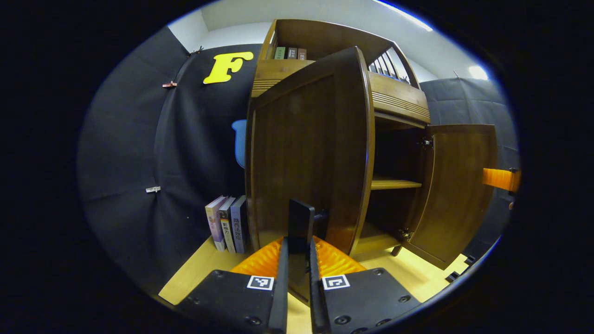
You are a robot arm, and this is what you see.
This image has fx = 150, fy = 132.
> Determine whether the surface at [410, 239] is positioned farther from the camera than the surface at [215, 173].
nope
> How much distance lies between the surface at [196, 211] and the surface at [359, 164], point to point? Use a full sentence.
The segment joining the surface at [196, 211] and the surface at [359, 164] has a length of 93.5 cm.
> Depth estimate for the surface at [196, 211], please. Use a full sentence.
Relative to the camera, the surface at [196, 211] sits at a depth of 71.7 cm.
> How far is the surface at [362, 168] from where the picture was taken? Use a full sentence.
The surface at [362, 168] sits 11.3 cm from the camera.
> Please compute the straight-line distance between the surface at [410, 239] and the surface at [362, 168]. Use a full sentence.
The distance of the surface at [410, 239] from the surface at [362, 168] is about 54.2 cm.
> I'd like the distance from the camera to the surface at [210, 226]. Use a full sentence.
Looking through the camera, the surface at [210, 226] is about 46.0 cm away.
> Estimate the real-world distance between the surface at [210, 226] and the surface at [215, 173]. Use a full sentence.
distance from the surface at [210, 226] to the surface at [215, 173] is roughly 35.8 cm
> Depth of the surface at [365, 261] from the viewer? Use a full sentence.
The surface at [365, 261] has a depth from the camera of 44.2 cm.
